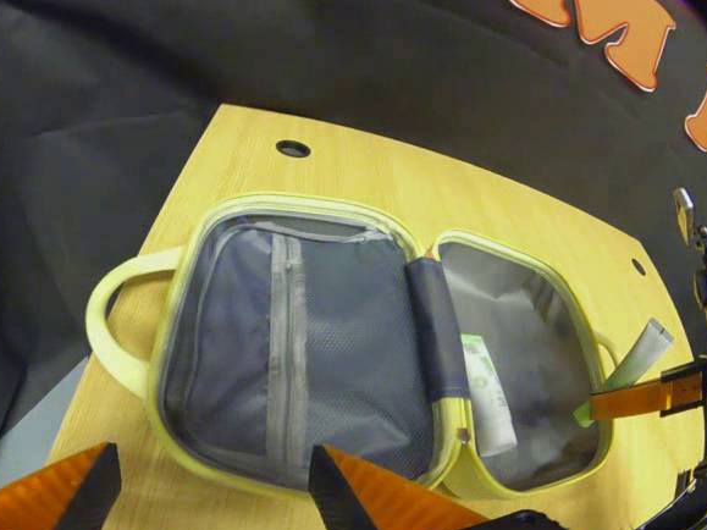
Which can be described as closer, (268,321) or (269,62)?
(268,321)

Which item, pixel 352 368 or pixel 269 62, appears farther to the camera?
pixel 269 62

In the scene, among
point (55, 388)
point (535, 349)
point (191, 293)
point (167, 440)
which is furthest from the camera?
point (55, 388)

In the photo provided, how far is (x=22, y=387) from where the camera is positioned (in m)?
0.713

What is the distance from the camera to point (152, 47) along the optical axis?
514mm

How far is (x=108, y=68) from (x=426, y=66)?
56.3 cm

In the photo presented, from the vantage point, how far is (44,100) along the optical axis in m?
0.457

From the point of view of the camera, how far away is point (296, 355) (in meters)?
0.310

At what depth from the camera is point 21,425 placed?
0.715 m

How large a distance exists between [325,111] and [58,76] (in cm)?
49.0

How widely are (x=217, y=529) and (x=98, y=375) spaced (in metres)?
0.171

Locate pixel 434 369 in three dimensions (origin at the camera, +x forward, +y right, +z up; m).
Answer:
(0.314, 0.072, -0.095)

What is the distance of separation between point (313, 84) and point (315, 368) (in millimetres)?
570

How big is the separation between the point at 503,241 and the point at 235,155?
46.5cm

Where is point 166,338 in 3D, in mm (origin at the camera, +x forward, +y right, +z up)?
(251, -132, -61)

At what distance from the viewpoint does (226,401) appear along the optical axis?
0.851 ft

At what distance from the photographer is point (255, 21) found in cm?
51.7

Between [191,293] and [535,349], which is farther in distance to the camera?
[535,349]

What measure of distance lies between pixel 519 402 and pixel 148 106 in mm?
780

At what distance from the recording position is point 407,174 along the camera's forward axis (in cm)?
68.5

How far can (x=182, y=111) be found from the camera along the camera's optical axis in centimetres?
65.1

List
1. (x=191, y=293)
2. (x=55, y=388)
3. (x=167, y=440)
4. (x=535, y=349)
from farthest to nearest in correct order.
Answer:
(x=55, y=388) → (x=535, y=349) → (x=191, y=293) → (x=167, y=440)

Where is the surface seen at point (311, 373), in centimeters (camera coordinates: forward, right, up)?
(30.4, -3.0, -9.8)
